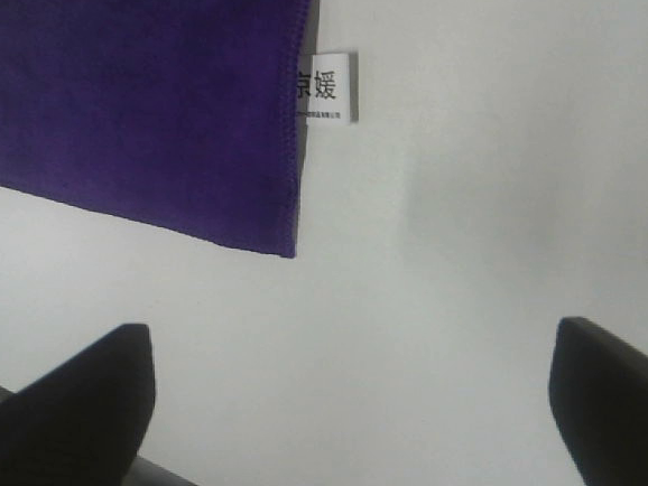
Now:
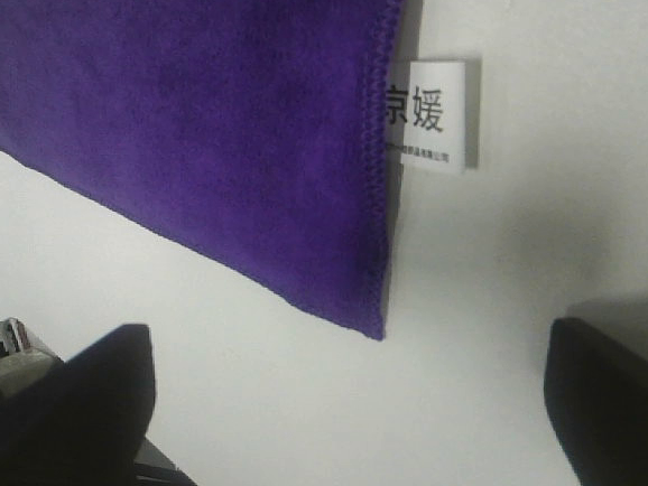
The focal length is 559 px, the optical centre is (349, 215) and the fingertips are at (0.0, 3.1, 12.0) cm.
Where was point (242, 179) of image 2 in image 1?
[176, 150]
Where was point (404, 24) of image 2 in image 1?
[307, 30]
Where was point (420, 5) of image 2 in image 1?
[317, 19]
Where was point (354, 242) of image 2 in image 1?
[272, 185]
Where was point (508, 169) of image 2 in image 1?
[377, 121]
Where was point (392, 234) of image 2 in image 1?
[301, 177]
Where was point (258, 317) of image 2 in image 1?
[189, 266]
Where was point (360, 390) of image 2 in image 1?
[276, 304]
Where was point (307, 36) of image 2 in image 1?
[236, 39]
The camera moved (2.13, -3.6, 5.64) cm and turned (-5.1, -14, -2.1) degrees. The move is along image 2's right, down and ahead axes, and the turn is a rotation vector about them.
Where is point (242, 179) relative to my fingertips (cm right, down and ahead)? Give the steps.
Same point in image 1: (176, 150)
Lens distortion: small
Corrected for the turn = (176, 150) rotated by (5.1, 14, 2.1) degrees = (320, 99)
Parallax in y = 99 − 179 = -80 px
Pixels from centre = 99 − 215 = -116 px
Depth = (focal length × move down − pixels from centre × move ahead) ÷ parallax = (559 × (-3.6) − (-116) × 5.64) ÷ (-80) = (-2012.4 − (-654.24)) ÷ (-80) = -1358.16 ÷ (-80) = 17.0 cm
Right of the camera = (x − centre x) × depth ÷ focal length = (242 − 349) × 17.0 ÷ 559 = -3.3 cm
Down from the camera = (y − centre y) × depth ÷ focal length = (179 − 215) × 17.0 ÷ 559 = -1.1 cm
Offset = (right, down, depth) − fingertips = (-3.3, -1.1, 17.0) − (0.0, 3.1, 12.0) = (-3.3, -4.2, 5.0) cm
Between the fingers? no
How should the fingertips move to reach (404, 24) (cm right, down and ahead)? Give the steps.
Same point in image 1: (307, 30)
Lens distortion: small
Corrected for the turn = (307, 30) rotated by (5.1, 14, 2.1) degrees = (454, -29)
Parallax in y = -29 − 24 = -53 px
Pixels from centre = -29 − 215 = -244 px
Depth = (focal length × move down − pixels from centre × move ahead) ÷ parallax = (559 × (-3.6) − (-244) × 5.64) ÷ (-53) = (-2012.4 − (-1376.16)) ÷ (-53) = -636.24 ÷ (-53) = 12.0 cm
Right of the camera = (x − centre x) × depth ÷ focal length = (404 − 349) × 12.0 ÷ 559 = 1.2 cm
Down from the camera = (y − centre y) × depth ÷ focal length = (24 − 215) × 12.0 ÷ 559 = -4.1 cm
Offset = (right, down, depth) − fingertips = (1.2, -4.1, 12.0) − (0.0, 3.1, 12.0) = (1.2, -7.2, 0.0) cm
Between the fingers? no
